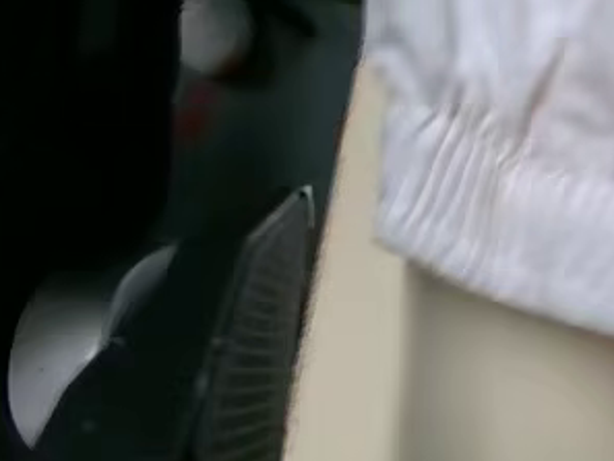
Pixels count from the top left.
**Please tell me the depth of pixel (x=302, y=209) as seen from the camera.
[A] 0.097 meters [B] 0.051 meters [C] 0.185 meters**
A

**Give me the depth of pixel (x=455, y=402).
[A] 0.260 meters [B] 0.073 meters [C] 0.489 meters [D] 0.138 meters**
D

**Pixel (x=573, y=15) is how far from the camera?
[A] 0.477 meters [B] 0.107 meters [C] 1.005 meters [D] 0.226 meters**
B

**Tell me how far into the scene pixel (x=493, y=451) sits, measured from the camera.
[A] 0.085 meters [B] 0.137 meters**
B

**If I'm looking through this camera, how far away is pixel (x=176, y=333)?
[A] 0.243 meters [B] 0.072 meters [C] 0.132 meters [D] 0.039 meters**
B

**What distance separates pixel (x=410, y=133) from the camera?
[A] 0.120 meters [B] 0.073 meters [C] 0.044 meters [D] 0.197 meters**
A

